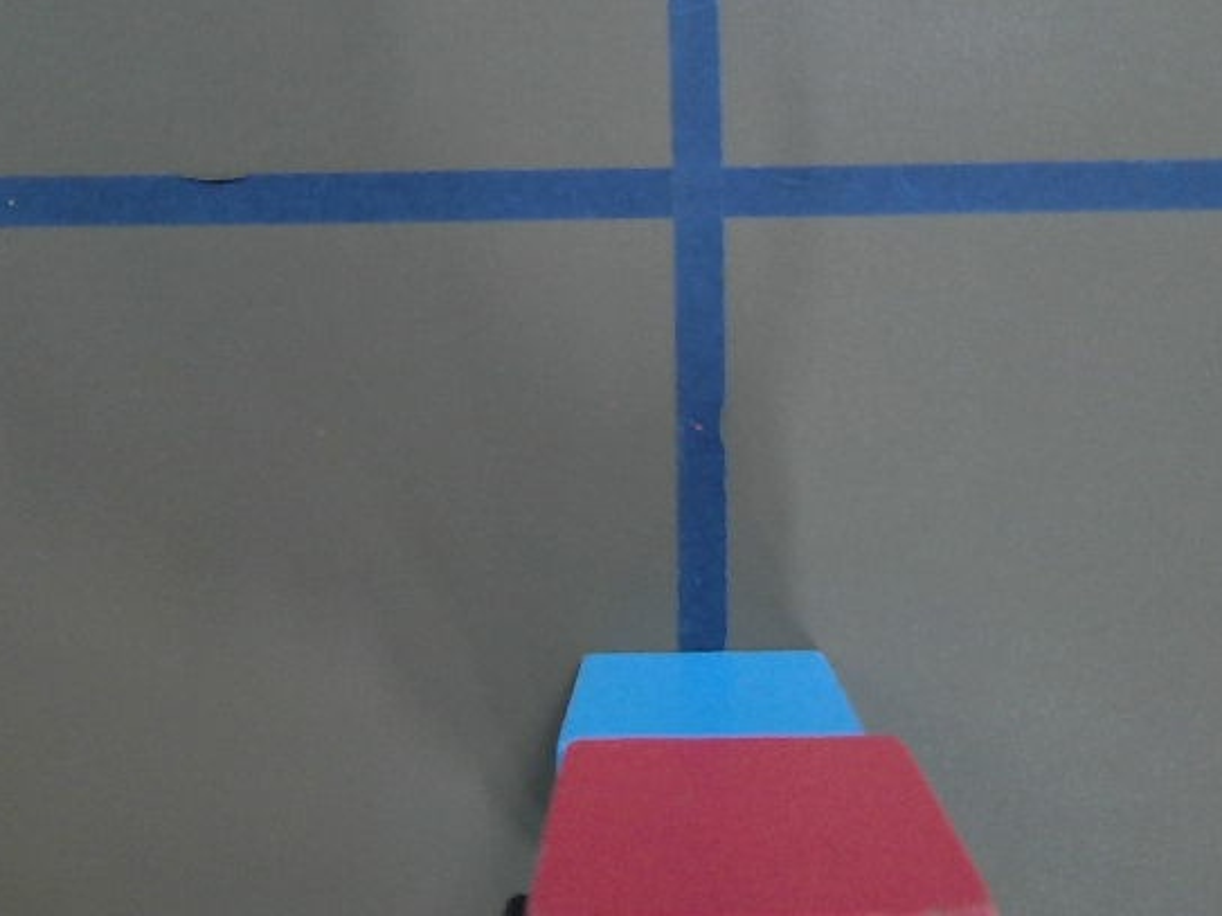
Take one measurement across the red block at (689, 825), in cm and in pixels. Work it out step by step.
Physical span ~ 5.0 cm
Edge pixels: (545, 825), (950, 825)
Span in the image = 950 - 545 = 405 px
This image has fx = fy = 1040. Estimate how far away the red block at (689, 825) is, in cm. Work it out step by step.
Distance from the camera = focal length * physical span / span in the image = 1040 * 5.0 / 405 = 12.8 cm
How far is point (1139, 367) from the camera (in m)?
0.209
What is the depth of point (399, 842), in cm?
21.1
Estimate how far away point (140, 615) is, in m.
0.210
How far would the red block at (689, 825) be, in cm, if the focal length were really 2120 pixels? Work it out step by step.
Distance from the camera = focal length * physical span / span in the image = 2120 * 5.0 / 405 = 26.2 cm
